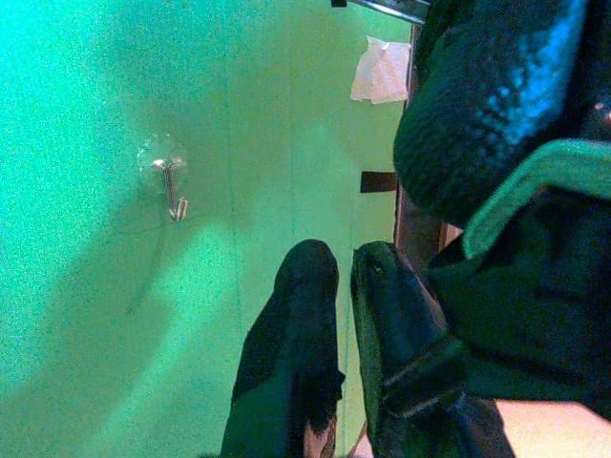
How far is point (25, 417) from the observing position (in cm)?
15.4

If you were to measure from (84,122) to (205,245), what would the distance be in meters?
0.084

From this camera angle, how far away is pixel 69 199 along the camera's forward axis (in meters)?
0.153

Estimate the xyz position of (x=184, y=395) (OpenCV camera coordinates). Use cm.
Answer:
(-7.0, 9.3, 21.7)

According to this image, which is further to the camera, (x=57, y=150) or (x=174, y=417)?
(x=174, y=417)

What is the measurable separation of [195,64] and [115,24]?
1.51 inches

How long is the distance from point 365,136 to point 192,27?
0.169 m

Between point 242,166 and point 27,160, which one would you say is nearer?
point 27,160

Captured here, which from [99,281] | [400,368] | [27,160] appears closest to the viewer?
[400,368]

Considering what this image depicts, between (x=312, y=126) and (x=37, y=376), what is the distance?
20.0 centimetres

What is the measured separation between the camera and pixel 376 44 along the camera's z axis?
0.298 meters

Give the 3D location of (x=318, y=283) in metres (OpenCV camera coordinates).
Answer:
(0.002, 0.011, 0.078)

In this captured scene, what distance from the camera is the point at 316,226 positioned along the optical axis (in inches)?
11.33

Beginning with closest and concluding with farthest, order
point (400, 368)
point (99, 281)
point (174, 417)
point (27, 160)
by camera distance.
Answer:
1. point (400, 368)
2. point (27, 160)
3. point (99, 281)
4. point (174, 417)

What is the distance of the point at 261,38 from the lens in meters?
0.213

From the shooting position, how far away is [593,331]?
4.2cm

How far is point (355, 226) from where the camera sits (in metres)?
0.334

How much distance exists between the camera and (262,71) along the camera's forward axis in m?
0.218

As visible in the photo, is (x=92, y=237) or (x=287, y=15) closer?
(x=92, y=237)

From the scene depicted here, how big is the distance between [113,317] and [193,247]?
5.0 cm

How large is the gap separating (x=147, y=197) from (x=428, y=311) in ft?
0.486

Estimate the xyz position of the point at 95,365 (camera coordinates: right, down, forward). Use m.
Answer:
(-0.096, 0.062, 0.173)

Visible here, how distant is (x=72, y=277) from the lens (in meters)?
0.158
